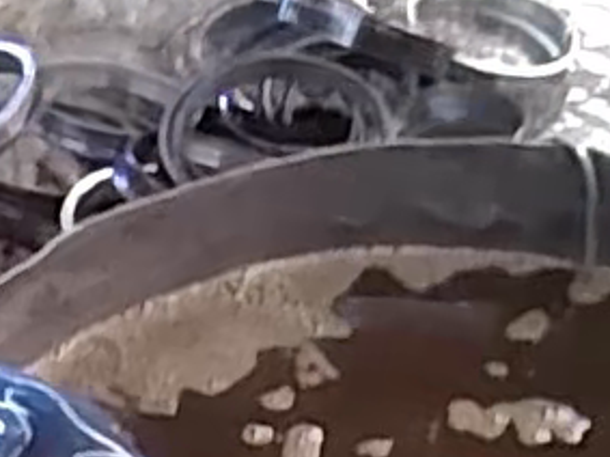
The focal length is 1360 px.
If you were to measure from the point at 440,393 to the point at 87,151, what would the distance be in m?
0.613

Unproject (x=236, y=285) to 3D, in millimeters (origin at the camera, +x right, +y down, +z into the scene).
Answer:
(-33, 27, 660)

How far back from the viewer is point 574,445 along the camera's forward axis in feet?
2.022

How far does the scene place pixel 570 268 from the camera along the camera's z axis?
699mm

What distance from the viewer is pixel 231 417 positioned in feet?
2.001

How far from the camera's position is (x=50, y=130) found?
1179mm

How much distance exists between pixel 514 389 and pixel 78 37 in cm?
82.5

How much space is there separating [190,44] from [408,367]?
748 mm

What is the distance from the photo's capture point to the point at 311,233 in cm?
67.0

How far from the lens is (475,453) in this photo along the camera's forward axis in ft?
2.000

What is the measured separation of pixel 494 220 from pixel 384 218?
5.5 cm

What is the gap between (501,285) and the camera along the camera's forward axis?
0.699 metres

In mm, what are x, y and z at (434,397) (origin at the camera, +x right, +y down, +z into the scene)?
(58, 76, 630)

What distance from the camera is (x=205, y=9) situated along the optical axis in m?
1.364

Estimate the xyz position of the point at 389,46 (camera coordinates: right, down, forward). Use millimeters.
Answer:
(72, -157, 1175)

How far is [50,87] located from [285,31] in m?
0.232

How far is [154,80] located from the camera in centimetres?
129.4

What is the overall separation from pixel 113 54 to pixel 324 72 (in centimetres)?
24.6
